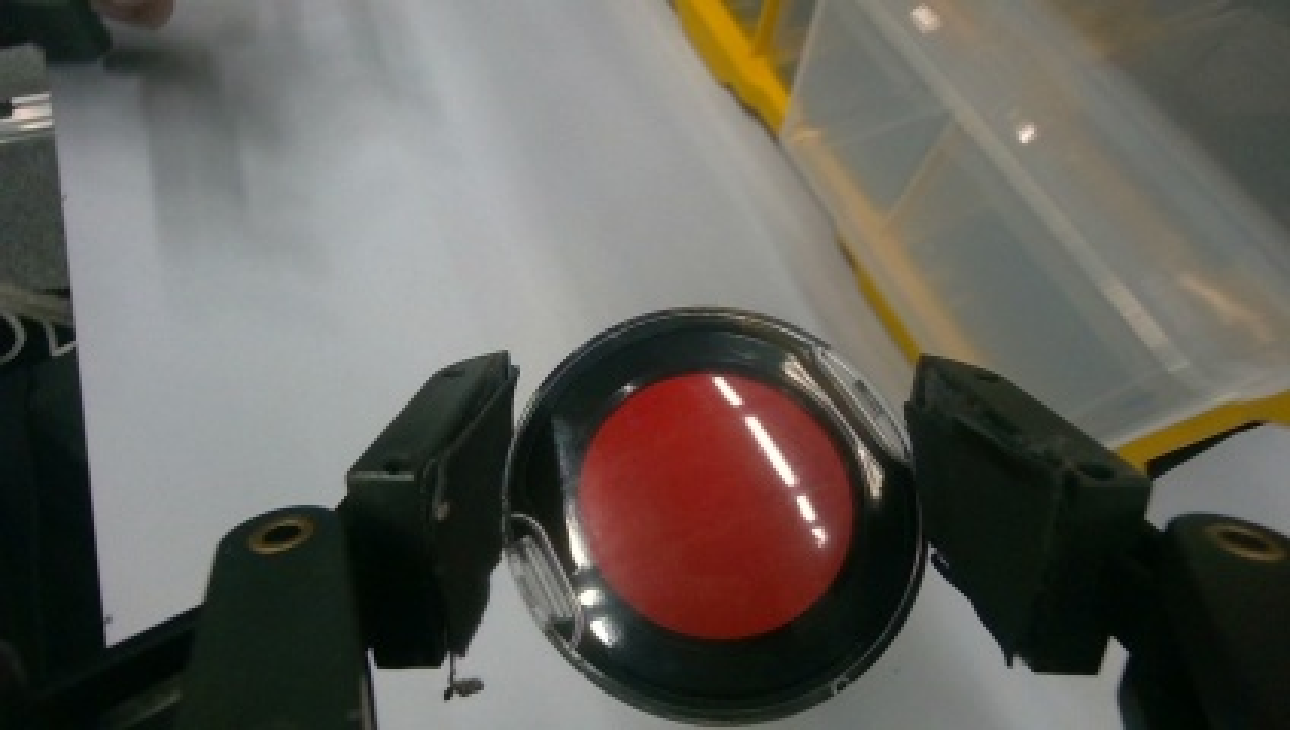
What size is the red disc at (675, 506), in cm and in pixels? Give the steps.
True size ~ 3.3 cm
Opposite edges: (579, 506), (850, 506)
Size in pixels = 850 - 579 = 271 px
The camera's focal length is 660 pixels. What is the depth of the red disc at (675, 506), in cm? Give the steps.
Depth = focal length * true size / size in pixels = 660 * 3.3 / 271 = 8.0 cm
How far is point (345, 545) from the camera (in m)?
0.062
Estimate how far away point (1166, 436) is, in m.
0.197
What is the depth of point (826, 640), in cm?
7.4
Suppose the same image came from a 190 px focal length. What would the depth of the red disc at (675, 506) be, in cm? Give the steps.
Depth = focal length * true size / size in pixels = 190 * 3.3 / 271 = 2.3 cm
